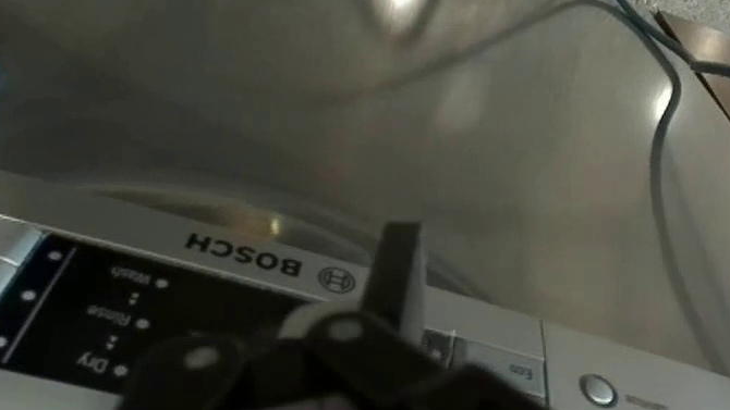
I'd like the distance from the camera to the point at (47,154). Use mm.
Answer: Somewhere near 295 mm.
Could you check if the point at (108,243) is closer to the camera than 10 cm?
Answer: Nope
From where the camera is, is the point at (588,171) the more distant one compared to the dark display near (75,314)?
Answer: Yep
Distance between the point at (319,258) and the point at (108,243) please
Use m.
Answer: I'd say 0.061 m.
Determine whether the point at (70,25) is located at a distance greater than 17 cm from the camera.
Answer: Yep
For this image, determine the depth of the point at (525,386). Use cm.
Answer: Looks like 23.8 cm.
